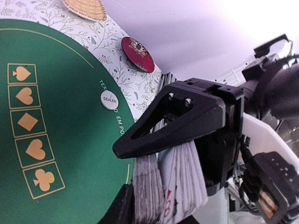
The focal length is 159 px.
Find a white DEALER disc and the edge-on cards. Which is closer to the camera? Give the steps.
White DEALER disc: pixel (110, 100), depth ≈ 35.2 cm
Edge-on cards: pixel (168, 187), depth ≈ 7.9 cm
Depths: 7.9 < 35.2
Answer: edge-on cards
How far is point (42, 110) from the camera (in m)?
0.222
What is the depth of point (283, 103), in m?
0.117
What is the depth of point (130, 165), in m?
0.314
